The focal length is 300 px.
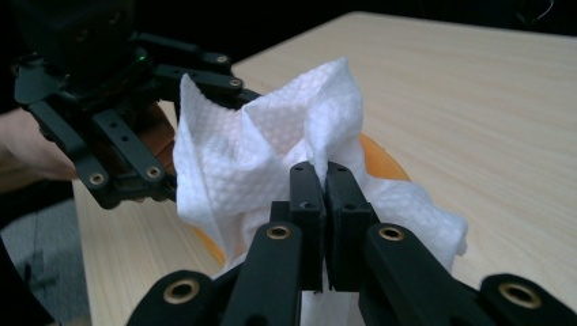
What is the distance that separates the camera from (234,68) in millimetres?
532

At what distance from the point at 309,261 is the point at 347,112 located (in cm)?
7.2

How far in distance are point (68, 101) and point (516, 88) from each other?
40.7 cm

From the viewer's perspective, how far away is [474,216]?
215mm

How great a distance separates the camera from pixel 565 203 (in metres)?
0.209

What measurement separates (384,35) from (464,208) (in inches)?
15.03

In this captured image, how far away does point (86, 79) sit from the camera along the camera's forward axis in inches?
6.83

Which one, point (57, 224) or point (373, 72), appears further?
point (57, 224)

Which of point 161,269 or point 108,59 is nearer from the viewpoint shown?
point 108,59

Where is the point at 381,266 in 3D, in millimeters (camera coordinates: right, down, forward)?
(19, 21, 58)

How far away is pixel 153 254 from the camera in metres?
0.249

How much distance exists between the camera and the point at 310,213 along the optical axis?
0.074 metres

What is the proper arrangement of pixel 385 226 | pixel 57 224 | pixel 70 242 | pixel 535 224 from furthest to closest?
pixel 57 224, pixel 70 242, pixel 535 224, pixel 385 226

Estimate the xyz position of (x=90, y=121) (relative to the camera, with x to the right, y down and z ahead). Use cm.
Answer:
(-11.4, -2.4, 16.9)

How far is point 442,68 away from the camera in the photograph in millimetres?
383

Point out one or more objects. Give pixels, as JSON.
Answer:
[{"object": "white tissue", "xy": [272, 148]}]

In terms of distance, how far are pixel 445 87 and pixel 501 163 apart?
137 mm

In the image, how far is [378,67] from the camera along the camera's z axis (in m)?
0.422
